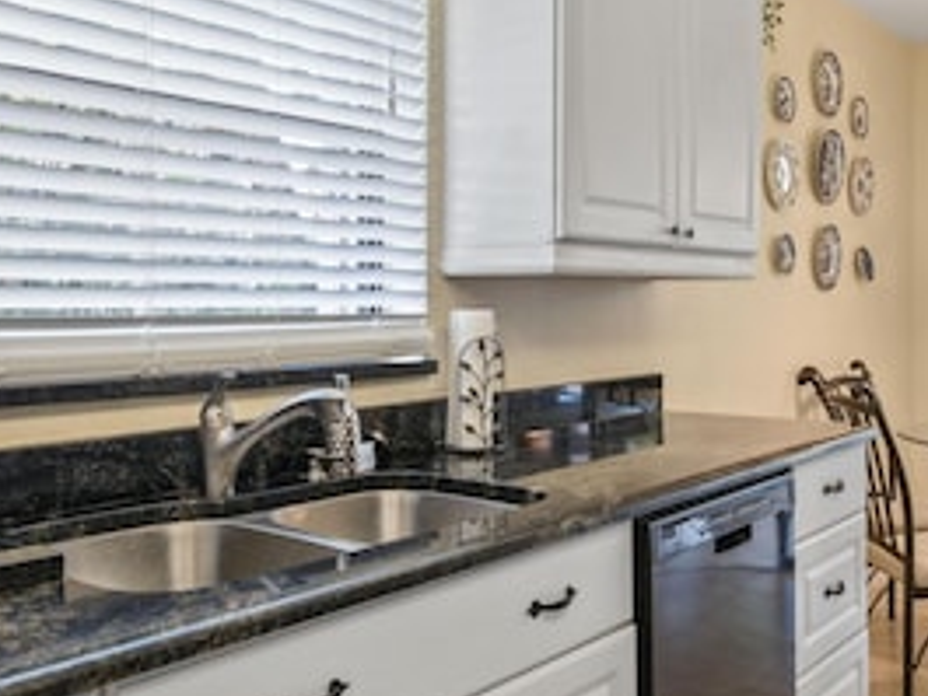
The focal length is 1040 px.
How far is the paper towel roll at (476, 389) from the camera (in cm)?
228.1
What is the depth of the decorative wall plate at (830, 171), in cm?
420.1
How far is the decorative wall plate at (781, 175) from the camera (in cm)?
381.8
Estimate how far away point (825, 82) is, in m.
4.188
